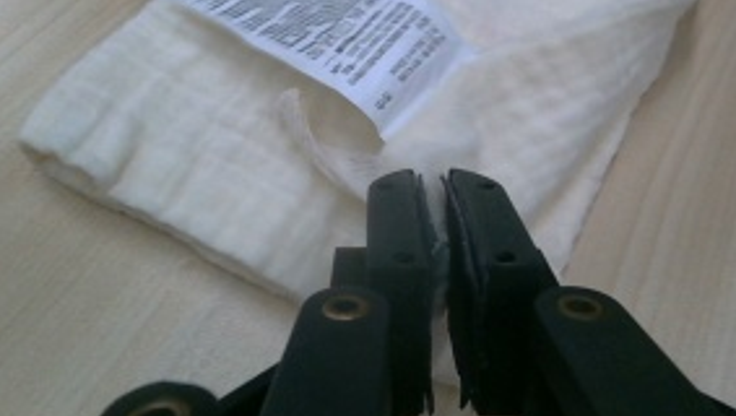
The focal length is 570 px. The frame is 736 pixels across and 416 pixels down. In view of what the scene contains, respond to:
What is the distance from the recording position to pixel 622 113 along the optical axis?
151mm

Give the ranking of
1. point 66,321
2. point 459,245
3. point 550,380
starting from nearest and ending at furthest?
point 550,380, point 459,245, point 66,321

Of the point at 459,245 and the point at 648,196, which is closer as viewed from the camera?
the point at 459,245

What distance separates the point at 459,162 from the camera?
11.8 centimetres

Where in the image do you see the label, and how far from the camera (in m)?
(305,16), 0.146 m

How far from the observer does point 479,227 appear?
8.5cm

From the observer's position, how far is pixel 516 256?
77 millimetres

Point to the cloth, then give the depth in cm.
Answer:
[555,40], 14.5 cm

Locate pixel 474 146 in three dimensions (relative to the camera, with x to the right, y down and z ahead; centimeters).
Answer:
(2.3, -1.3, 12.2)

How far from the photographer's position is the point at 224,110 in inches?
5.06

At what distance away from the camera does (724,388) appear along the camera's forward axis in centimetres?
12.6

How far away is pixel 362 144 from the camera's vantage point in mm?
120

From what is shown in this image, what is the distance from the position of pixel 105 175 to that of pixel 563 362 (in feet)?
0.357

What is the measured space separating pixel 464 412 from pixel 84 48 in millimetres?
133

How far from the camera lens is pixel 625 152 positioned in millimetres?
153

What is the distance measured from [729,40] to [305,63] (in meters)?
0.145

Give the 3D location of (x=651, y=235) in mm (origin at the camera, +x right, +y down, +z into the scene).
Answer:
(72, 7, 142)

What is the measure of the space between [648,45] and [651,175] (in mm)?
37

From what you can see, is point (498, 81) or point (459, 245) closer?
point (459, 245)
